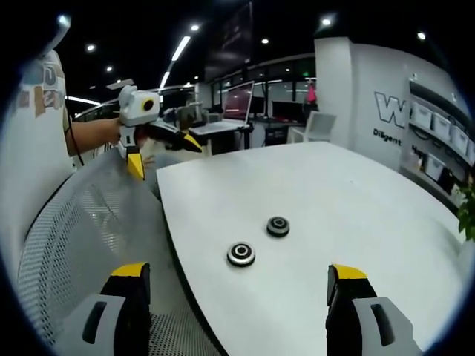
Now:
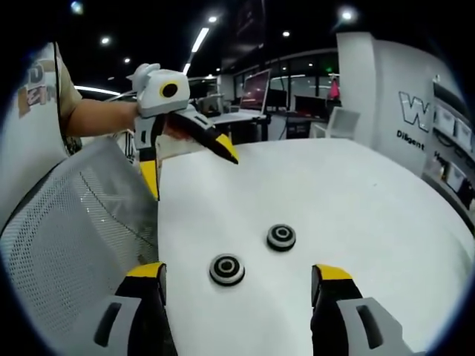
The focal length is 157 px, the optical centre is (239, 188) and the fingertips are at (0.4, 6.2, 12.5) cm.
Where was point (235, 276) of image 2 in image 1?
[249, 258]
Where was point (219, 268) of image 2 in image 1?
[235, 252]
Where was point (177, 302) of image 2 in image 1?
[200, 285]
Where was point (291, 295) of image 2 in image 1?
[294, 269]
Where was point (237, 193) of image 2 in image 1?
[233, 194]
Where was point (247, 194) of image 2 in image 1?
[242, 195]
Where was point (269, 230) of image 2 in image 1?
[268, 221]
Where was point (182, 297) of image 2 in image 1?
[205, 281]
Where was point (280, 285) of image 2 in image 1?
[284, 262]
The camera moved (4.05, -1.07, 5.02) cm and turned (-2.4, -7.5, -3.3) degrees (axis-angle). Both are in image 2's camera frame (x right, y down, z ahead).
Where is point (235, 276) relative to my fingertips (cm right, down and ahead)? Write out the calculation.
Match in image 1: (249, 258)
Lens distortion: noticeable, but triangulation still works here
Without the rotation = (249, 258) rotated by (2.4, 7.5, 3.3) degrees = (266, 252)
Shift in x = 266 - 235 = 31 px
Pixels from centre = 266 - 239 = 27 px
Depth = (focal length × move right - pixels from centre × move ahead) / shift = (157 × 4.05 - 27 × 5.02) / 31 = (635.85 - 135.54) / 31 = 500.31 / 31 = 16.1 cm
Right of the camera ≈ -0.5 cm
Down from the camera ≈ 10.1 cm
From the fingertips = (right, down, depth) - fingertips = (-0.5, 10.1, 16.1) - (0.4, 6.2, 12.5) = (-0.9, 3.9, 3.6) cm
Is that point where the fingertips would close? no
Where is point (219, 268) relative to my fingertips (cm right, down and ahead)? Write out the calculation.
Match in image 1: (235, 252)
Lens distortion: small
Without the rotation = (235, 252) rotated by (2.4, 7.5, 3.3) degrees = (252, 245)
Shift in x = 252 - 219 = 33 px
Pixels from centre = 252 - 239 = 13 px
Depth = (focal length × move right - pixels from centre × move ahead) / shift = (157 × 4.05 - 13 × 5.02) / 33 = (635.85 - 65.26) / 33 = 570.59 / 33 = 17.3 cm
Right of the camera ≈ -2.5 cm
Down from the camera ≈ 9.7 cm
From the fingertips = (right, down, depth) - fingertips = (-2.5, 9.7, 17.3) - (0.4, 6.2, 12.5) = (-2.9, 3.5, 4.8) cm
Is that point where the fingertips would close? no
